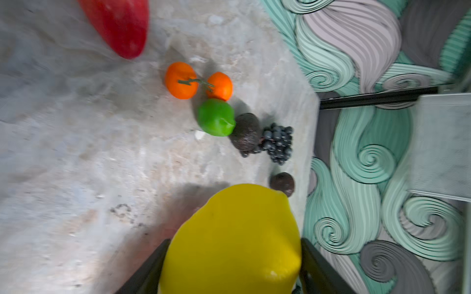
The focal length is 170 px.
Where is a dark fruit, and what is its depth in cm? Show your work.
Pixel: (282, 182)
Edge pixels: (272, 176), (294, 188)
Size in pixels = √((294 - 272)² + (188 - 176)²) = 25 px
Actual size ≈ 5.9 cm
Depth = focal length × actual size / size in pixels = 170 × 5.9 / 25 = 40.1 cm
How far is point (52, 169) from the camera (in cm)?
14.9
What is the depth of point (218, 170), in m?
0.298
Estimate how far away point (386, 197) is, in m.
0.565
